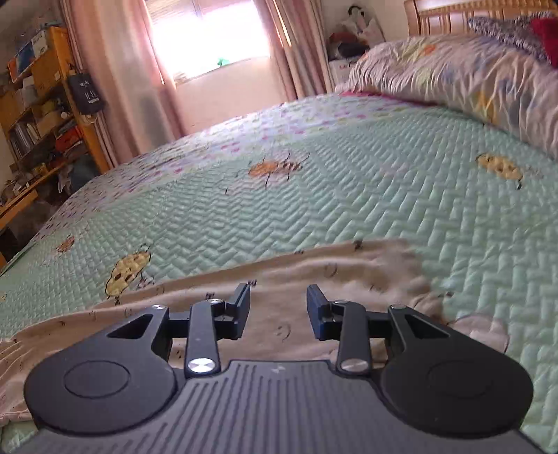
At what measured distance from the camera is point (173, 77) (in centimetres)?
187.6

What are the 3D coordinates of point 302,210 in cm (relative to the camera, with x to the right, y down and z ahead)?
(2.8, -2.0, 31.6)

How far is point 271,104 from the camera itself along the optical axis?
82.71 inches

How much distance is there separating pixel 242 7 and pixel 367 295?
8.659 feet

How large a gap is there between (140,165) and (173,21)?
181.4 centimetres

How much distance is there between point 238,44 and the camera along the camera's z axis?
73.95 inches

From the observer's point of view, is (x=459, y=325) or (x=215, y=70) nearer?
(x=459, y=325)

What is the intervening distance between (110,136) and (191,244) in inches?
86.49

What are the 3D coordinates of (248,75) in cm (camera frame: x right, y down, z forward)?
(-26.9, -130.0, 196.2)

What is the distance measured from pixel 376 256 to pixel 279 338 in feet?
0.353

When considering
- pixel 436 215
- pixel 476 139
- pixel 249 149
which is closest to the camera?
pixel 436 215

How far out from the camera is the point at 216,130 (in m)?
1.098

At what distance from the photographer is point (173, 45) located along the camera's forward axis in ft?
5.766

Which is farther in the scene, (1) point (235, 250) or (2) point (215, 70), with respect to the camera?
(2) point (215, 70)

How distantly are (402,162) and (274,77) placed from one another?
202.1 centimetres

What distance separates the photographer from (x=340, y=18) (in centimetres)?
166.9

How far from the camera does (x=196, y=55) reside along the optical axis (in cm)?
185.8

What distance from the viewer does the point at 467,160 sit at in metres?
0.307

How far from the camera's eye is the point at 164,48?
5.672 feet

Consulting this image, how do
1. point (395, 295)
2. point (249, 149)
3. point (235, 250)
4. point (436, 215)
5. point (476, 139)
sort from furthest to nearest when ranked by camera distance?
point (249, 149) → point (476, 139) → point (235, 250) → point (436, 215) → point (395, 295)

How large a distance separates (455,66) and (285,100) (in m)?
1.783

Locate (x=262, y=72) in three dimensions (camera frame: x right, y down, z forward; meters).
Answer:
(-0.150, -1.327, 1.963)
